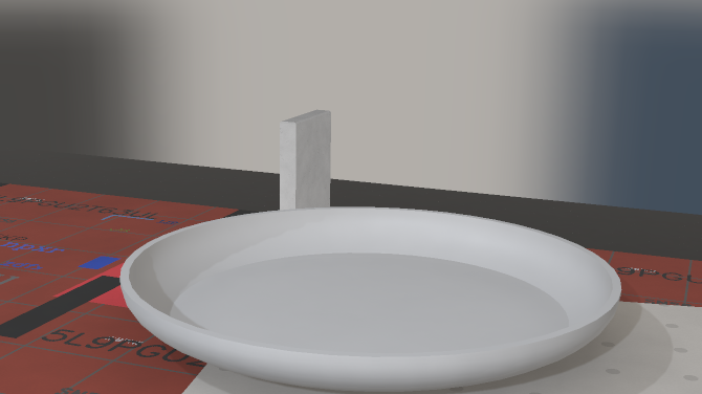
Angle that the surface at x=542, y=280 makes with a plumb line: 60°
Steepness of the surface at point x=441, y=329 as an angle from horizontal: 0°
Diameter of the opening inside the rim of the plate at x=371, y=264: 0.230 m
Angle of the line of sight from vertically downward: 77°
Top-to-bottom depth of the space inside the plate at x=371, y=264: 0.022 m
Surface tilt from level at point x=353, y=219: 73°
